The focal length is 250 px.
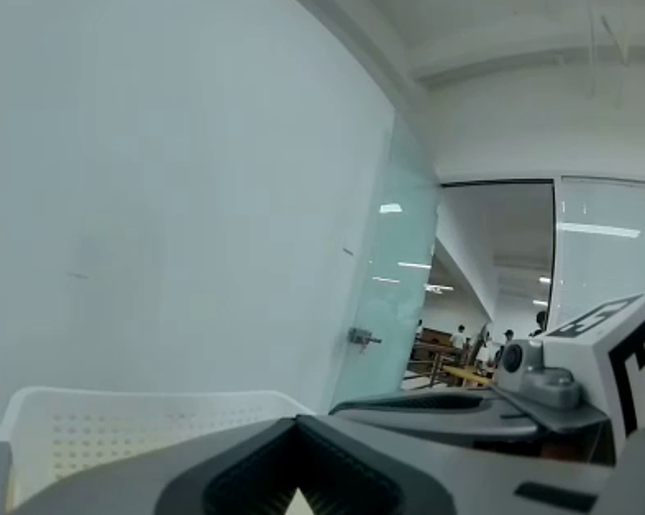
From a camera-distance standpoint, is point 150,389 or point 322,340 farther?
point 322,340

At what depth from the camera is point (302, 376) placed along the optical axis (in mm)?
1105

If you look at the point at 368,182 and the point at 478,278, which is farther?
the point at 478,278

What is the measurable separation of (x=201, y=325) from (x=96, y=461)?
613mm

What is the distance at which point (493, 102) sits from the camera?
6.218 feet

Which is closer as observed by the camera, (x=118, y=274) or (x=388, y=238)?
(x=118, y=274)

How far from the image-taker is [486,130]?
188.9cm

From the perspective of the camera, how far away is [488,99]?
6.332 feet

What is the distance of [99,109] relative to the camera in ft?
1.620

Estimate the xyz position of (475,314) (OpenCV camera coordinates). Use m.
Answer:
(2.686, 0.914, 3.964)

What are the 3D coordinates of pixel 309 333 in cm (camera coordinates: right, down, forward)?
(-5.8, 35.7, 112.2)

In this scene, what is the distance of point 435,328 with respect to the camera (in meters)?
4.247

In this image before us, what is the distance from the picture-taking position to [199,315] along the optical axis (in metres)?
0.742

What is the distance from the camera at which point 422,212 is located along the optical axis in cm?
176.1

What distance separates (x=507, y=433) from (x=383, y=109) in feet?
5.880

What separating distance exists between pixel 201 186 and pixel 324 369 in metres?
1.034

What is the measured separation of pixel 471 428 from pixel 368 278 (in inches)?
47.31

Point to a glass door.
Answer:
[404,282]

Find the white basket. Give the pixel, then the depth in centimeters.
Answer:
[100, 438], 16.2 centimeters
